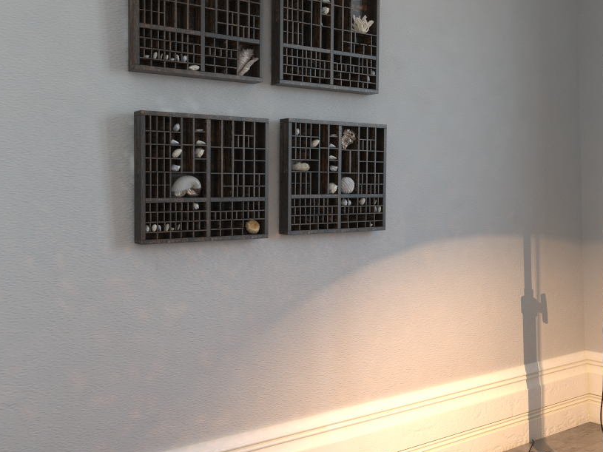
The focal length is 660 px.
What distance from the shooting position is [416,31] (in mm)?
2772

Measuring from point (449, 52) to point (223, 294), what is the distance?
1502 mm

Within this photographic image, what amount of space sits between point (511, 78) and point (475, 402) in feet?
4.96

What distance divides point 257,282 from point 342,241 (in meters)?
0.41

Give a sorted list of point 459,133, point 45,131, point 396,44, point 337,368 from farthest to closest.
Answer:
point 459,133
point 396,44
point 337,368
point 45,131

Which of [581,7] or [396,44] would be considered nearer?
[396,44]

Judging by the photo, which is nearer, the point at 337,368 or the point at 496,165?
the point at 337,368

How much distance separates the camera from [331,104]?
2510 millimetres

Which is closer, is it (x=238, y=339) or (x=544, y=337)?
(x=238, y=339)

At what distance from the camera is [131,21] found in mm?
2003

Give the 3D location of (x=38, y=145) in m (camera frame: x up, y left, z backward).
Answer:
(0.24, 0.77, -1.88)

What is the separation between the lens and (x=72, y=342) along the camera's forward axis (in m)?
1.95

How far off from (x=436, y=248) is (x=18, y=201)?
67.9 inches

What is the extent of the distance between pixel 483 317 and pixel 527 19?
4.79ft

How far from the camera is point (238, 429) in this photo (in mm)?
2284

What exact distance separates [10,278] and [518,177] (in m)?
2.32

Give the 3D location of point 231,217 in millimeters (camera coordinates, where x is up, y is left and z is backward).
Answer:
(30, 233, -2190)

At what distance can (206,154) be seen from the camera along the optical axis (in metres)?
2.12

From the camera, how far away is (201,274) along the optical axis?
220cm

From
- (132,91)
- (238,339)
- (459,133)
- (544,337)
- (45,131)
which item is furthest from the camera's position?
(544,337)

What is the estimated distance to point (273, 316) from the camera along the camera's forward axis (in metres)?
2.36

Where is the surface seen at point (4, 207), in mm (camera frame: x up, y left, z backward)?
(52, 843, -1828)

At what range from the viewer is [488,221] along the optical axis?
305 cm
